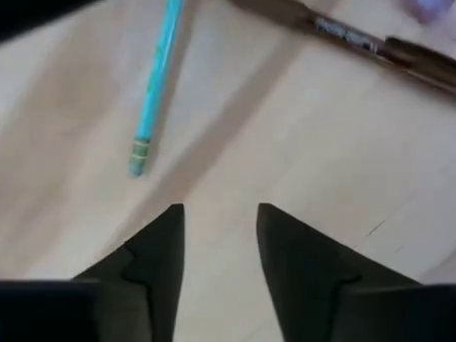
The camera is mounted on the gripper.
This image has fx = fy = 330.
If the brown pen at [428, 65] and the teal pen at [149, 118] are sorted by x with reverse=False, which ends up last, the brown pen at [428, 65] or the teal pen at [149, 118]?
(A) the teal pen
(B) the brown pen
B
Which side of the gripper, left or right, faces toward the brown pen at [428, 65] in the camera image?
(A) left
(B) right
B
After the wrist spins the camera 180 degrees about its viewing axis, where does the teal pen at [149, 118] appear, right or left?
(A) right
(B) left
A
